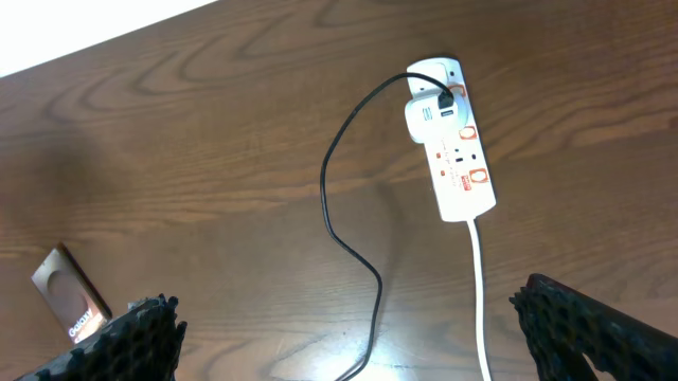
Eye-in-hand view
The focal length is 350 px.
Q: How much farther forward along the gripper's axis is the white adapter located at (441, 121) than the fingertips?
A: Approx. 31.6 centimeters
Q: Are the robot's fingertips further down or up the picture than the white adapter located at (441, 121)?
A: Down
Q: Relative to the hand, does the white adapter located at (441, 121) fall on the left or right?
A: Right
